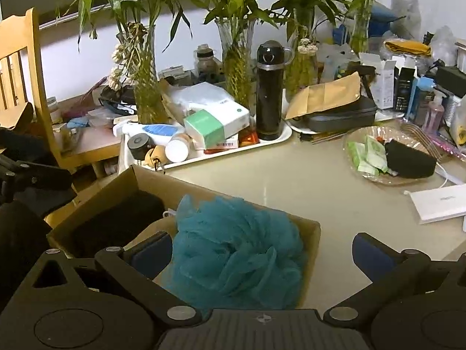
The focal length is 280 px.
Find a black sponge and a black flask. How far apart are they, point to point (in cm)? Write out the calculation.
Black sponge: at (411, 163), depth: about 55.7 cm
Black flask: at (270, 53), depth: about 58.3 cm
Gap in the image plane: about 40.0 cm
Depth gap = 58.3 - 55.7 = 2.6 cm
Total distance = sqrt(gap in the image plane^2 + depth gap^2) = sqrt(40.0^2 + 2.6^2) = 40.1 cm
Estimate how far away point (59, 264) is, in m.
0.066
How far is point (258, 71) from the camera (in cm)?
62.0
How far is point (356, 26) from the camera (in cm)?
83.9
